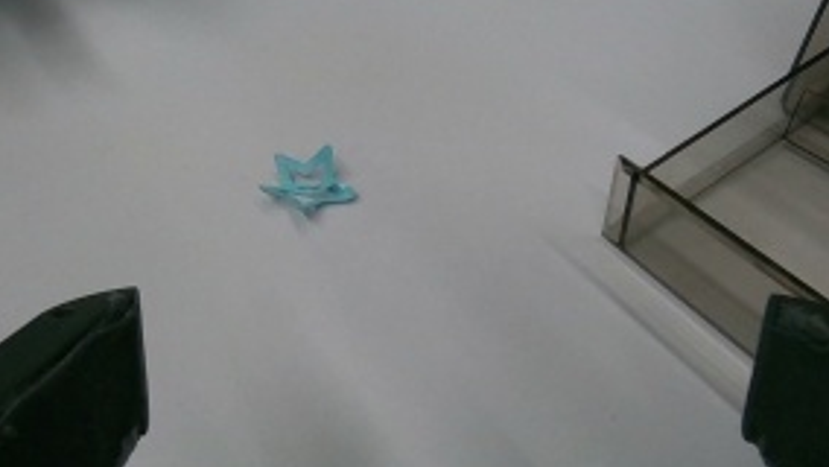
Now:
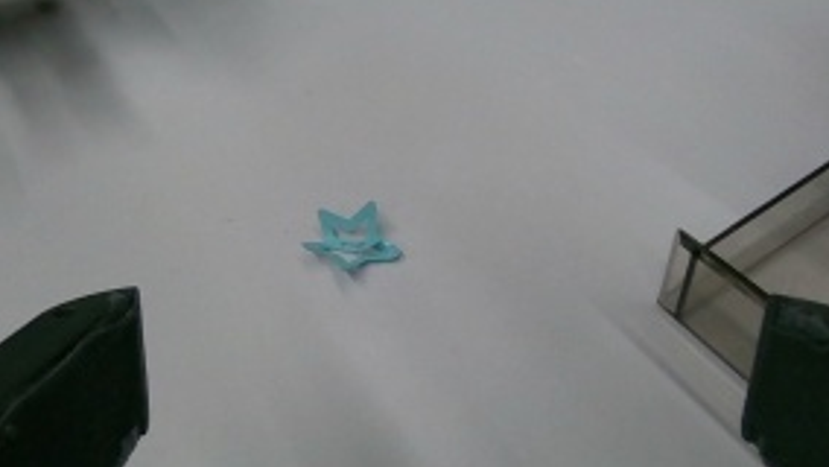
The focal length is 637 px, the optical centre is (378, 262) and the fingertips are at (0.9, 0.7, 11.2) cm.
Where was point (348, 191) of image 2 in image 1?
[305, 138]
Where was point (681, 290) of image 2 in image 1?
[623, 219]
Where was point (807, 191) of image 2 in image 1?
[736, 126]
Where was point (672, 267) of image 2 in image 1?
[614, 199]
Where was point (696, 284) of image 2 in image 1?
[636, 214]
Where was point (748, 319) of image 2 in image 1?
[691, 249]
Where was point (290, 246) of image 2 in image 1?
[247, 190]
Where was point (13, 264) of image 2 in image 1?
out of view
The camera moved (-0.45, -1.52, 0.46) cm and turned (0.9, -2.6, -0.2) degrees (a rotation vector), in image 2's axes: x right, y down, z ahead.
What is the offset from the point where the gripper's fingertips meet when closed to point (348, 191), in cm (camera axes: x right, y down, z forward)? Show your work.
In image 1: (305, 138)
Lens distortion: small
Corrected for the turn = (305, 138) rotated by (-0.9, 2.6, 0.2) degrees = (335, 149)
Shift in y = 149 - 191 = -42 px
Pixels from centre = 149 - 262 = -113 px
Depth = (focal length * move down - pixels from centre * move ahead) / shift = (637 * (-1.52) - (-113) * 0.46) / (-42) = (-968.24 - (-51.98)) / (-42) = -916.26 / (-42) = 21.8 cm
Right of the camera = (x - centre x) * depth / focal length = (348 - 378) * 21.8 / 637 = -1.0 cm
Down from the camera = (y - centre y) * depth / focal length = (191 - 262) * 21.8 / 637 = -2.4 cm
Offset = (right, down, depth) - fingertips = (-1.0, -2.4, 21.8) - (0.9, 0.7, 11.2) = (-1.9, -3.1, 10.6) cm
Is that point where the fingertips would close? no
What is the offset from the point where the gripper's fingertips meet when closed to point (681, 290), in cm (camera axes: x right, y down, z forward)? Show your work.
In image 1: (623, 219)
Lens distortion: small
Corrected for the turn = (623, 219) rotated by (-0.9, 2.6, 0.2) degrees = (657, 229)
Shift in y = 229 - 290 = -61 px
Pixels from centre = 229 - 262 = -33 px
Depth = (focal length * move down - pixels from centre * move ahead) / shift = (637 * (-1.52) - (-33) * 0.46) / (-61) = (-968.24 - (-15.18)) / (-61) = -953.06 / (-61) = 15.6 cm
Right of the camera = (x - centre x) * depth / focal length = (681 - 378) * 15.6 / 637 = 7.4 cm
Down from the camera = (y - centre y) * depth / focal length = (290 - 262) * 15.6 / 637 = 0.7 cm
Offset = (right, down, depth) - fingertips = (7.4, 0.7, 15.6) - (0.9, 0.7, 11.2) = (6.5, 0.0, 4.4) cm
Is that point where the fingertips would close? no
